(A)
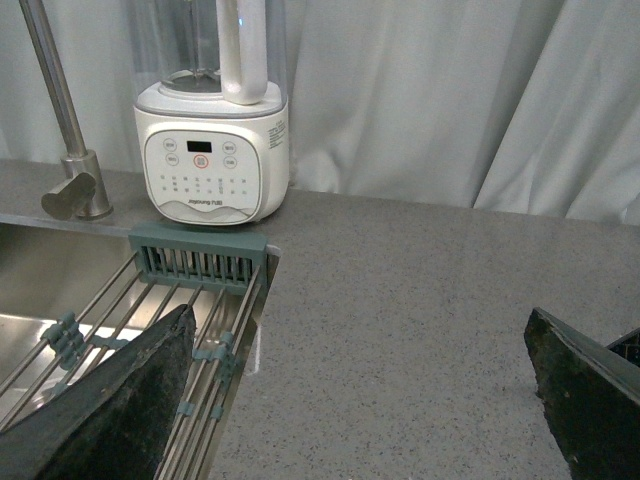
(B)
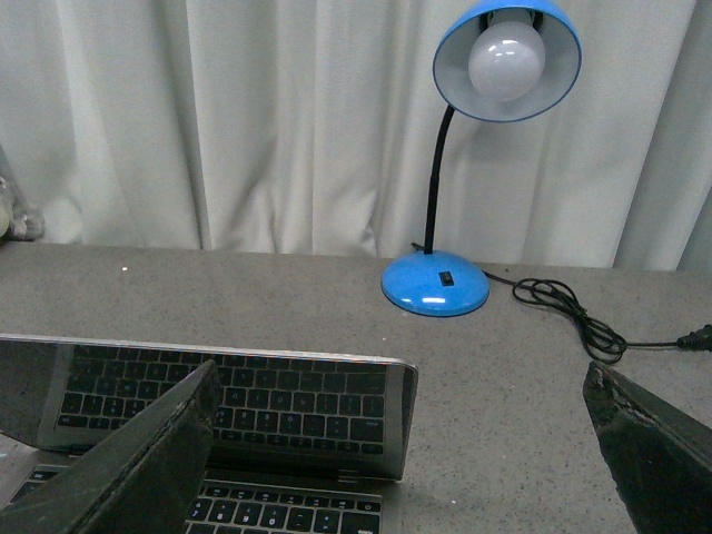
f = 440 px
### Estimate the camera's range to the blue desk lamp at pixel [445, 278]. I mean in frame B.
Measured from the camera, the blue desk lamp at pixel [445, 278] is 21.7 inches away.

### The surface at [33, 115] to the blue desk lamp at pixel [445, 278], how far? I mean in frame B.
In the real scene, the surface at [33, 115] and the blue desk lamp at pixel [445, 278] are separated by 25.1 inches, point to point.

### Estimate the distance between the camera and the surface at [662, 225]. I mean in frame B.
The image puts the surface at [662, 225] at a depth of 24.3 inches.

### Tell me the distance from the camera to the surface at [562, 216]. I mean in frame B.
From the lens, the surface at [562, 216] is about 24.6 inches away.

